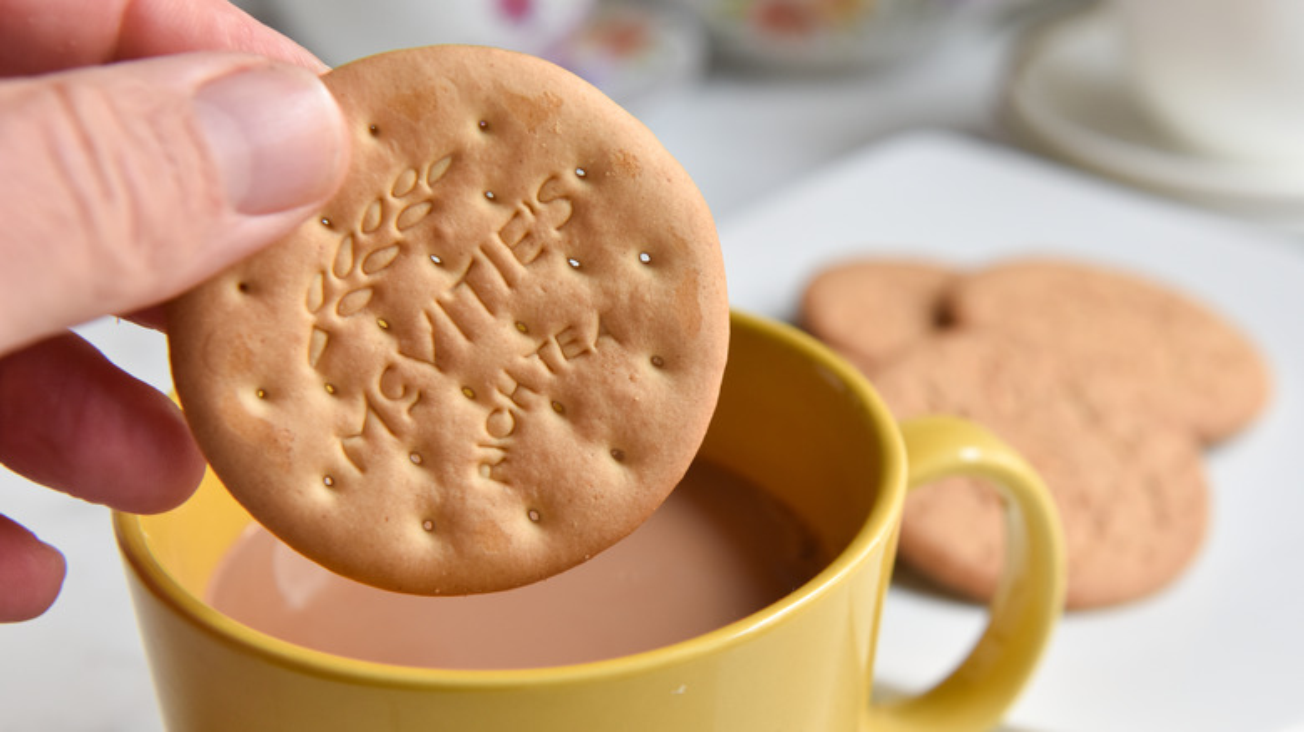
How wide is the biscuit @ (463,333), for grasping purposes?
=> About 65 millimetres
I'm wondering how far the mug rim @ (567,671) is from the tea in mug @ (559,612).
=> About 46 millimetres
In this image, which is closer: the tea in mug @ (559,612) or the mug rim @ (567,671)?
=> The mug rim
